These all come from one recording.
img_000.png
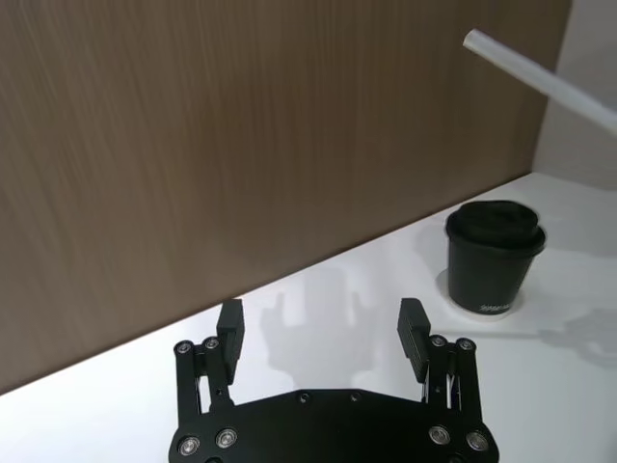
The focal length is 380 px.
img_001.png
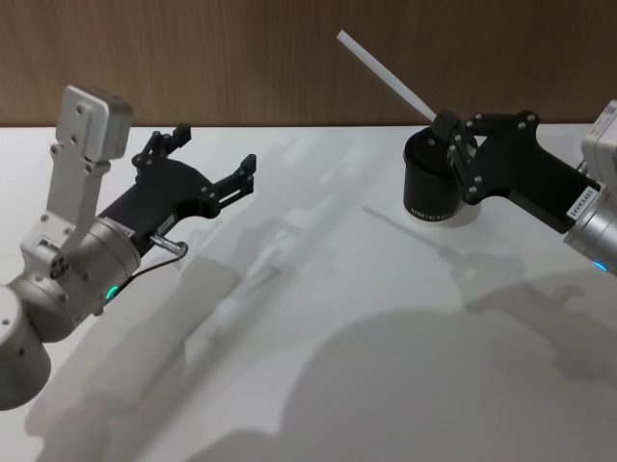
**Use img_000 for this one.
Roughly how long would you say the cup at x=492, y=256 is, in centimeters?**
11.3

